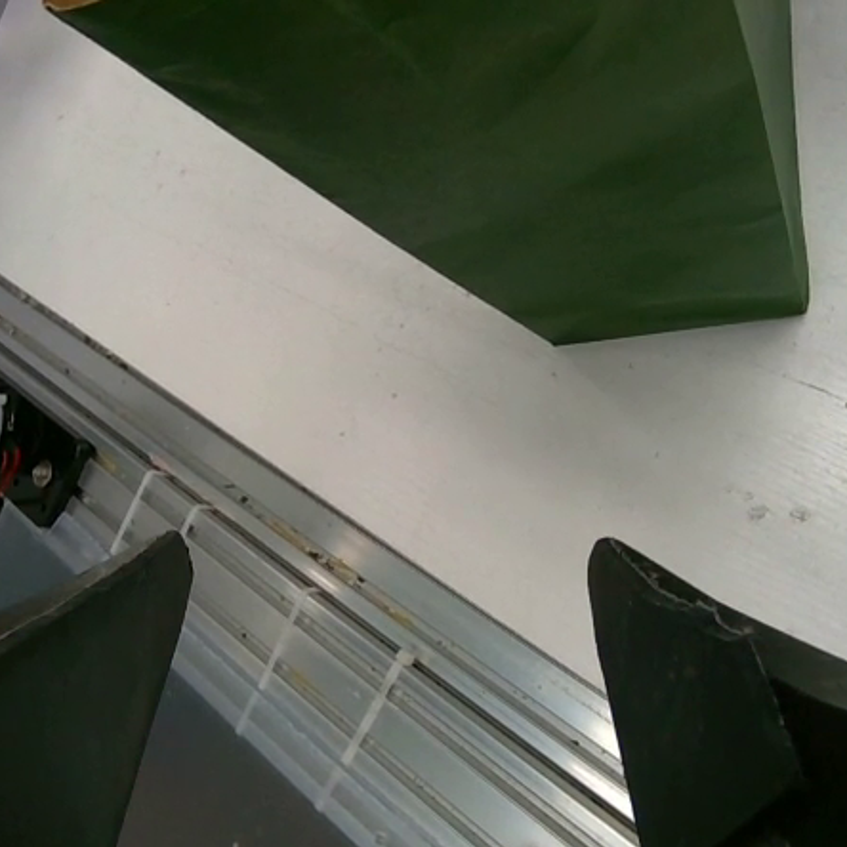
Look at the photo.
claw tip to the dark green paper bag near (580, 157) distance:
11.4 cm
